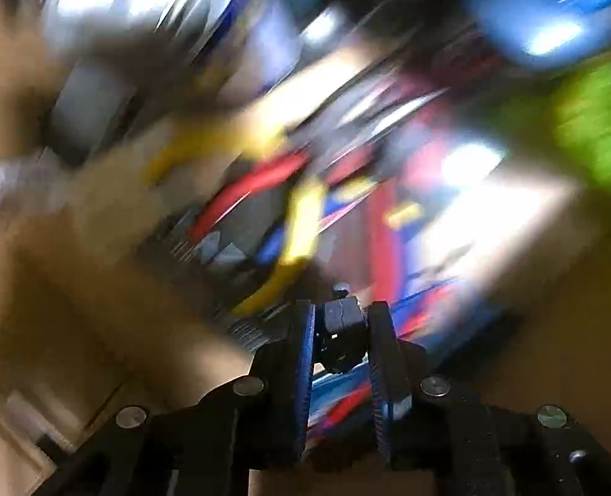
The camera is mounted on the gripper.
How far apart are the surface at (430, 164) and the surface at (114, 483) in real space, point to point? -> 14.7 centimetres
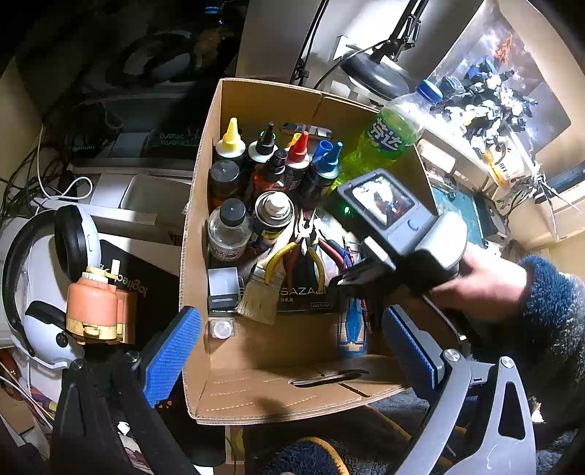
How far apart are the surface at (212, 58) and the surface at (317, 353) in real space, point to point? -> 61.0 centimetres
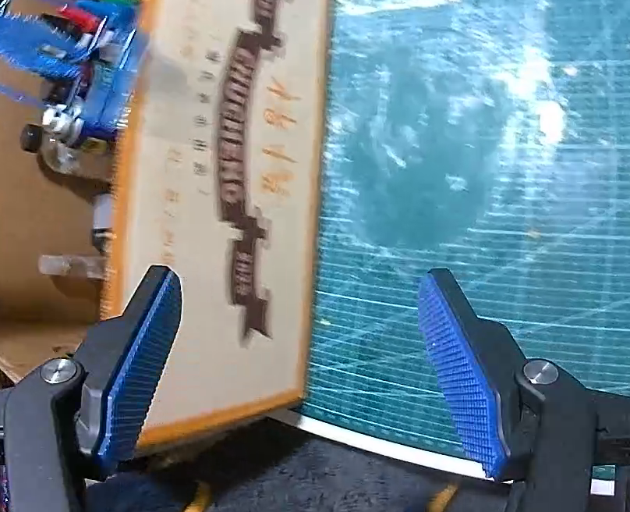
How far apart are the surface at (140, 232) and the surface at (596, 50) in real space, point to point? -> 25.2 centimetres
